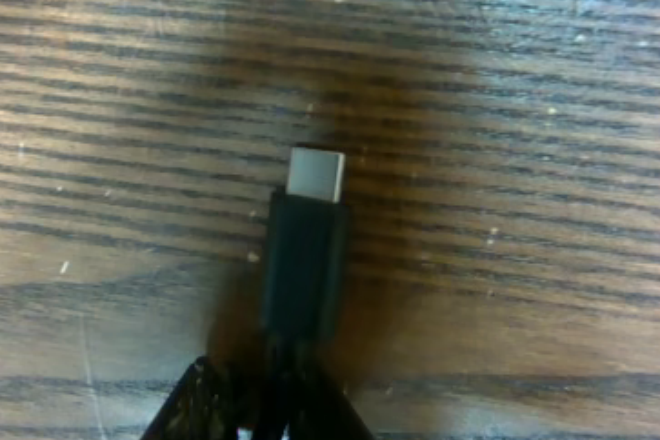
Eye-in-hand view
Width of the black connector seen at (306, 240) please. About 1.2 centimeters.
